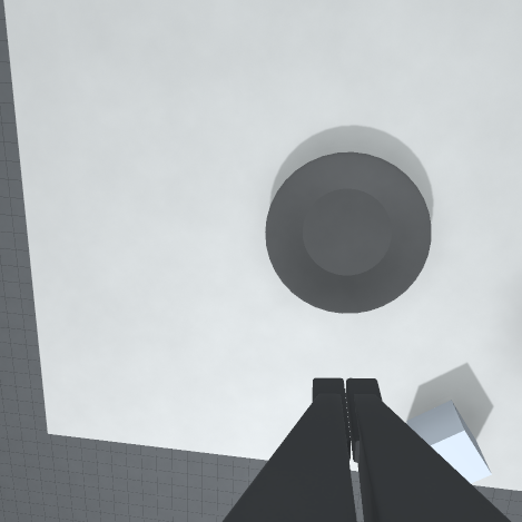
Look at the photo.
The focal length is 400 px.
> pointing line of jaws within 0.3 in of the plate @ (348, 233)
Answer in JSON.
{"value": false}
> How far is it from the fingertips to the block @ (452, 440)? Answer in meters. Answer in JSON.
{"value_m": 0.287}
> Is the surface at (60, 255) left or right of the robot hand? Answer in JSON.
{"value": "left"}
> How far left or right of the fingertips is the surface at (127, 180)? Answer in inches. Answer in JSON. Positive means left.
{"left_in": 7.4}
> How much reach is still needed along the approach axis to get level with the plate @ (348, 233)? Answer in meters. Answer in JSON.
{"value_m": 0.237}
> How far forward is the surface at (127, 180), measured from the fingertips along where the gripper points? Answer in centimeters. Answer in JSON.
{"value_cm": 25.4}
